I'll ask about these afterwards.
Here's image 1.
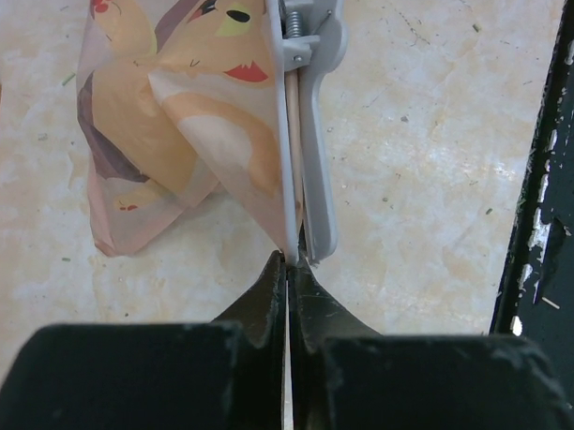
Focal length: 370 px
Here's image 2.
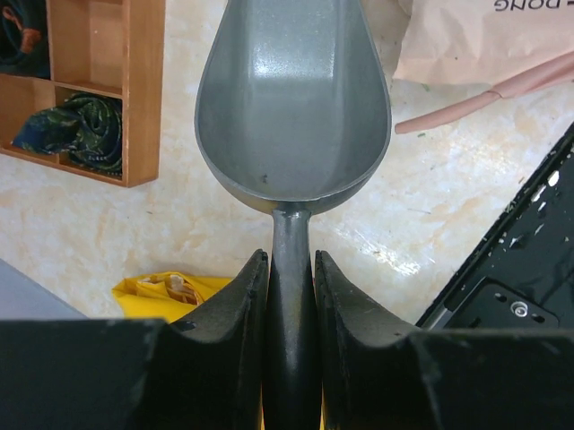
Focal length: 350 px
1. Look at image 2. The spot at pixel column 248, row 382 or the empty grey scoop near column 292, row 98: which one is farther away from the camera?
The empty grey scoop near column 292, row 98
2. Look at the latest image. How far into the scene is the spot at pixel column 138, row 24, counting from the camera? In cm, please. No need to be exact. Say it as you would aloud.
Thirty-one centimetres
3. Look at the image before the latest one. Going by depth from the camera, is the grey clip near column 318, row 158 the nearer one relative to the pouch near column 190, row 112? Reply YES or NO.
YES
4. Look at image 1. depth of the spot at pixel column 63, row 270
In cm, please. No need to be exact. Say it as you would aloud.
Twenty-six centimetres
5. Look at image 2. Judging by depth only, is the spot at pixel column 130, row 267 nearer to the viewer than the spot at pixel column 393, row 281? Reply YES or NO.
NO
